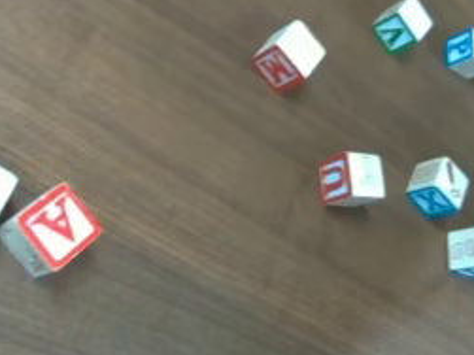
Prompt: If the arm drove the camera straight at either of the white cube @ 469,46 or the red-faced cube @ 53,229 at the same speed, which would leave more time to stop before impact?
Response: The white cube.

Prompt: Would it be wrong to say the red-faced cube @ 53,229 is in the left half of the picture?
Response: No.

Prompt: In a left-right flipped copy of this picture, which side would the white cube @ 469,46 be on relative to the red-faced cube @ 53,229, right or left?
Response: Left.

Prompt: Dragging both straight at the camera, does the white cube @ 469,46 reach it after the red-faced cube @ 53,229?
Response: Yes.

